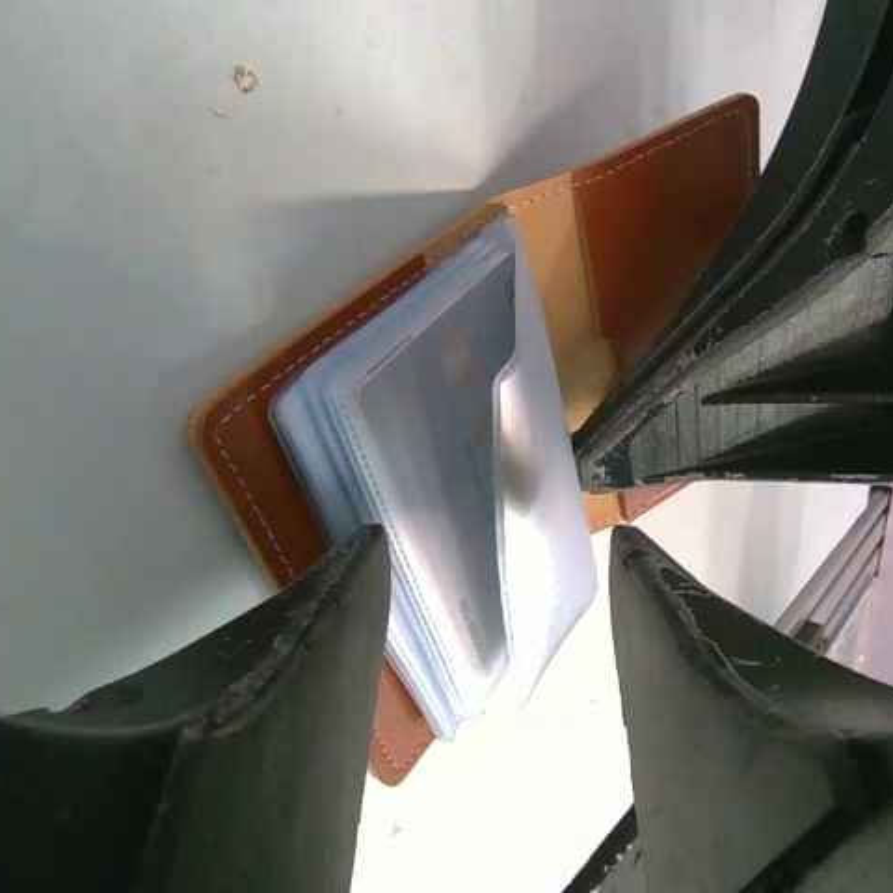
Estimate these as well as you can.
Q: lateral offset of the card holder at pixel 624,222 from the end effector's fingertips. Reply in plain English.

3.0 centimeters to the right, roughly.

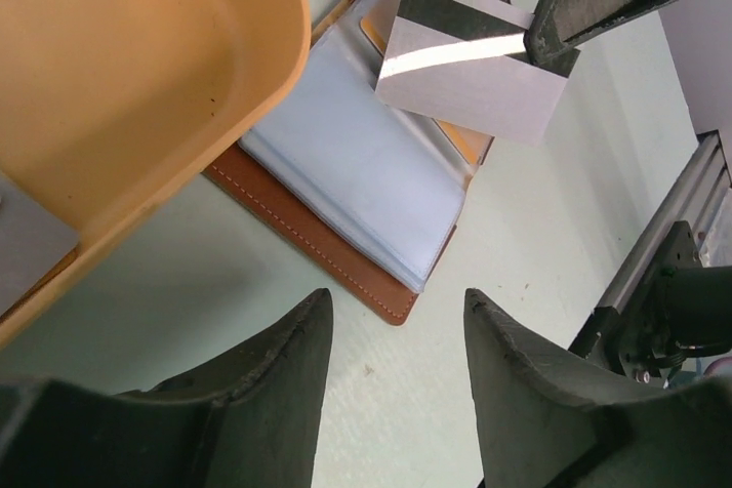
Q: lateral offset of the grey credit card at pixel 21,240 from the end effector's fingertips. Reply in plain English.

9.7 centimeters to the left, roughly.

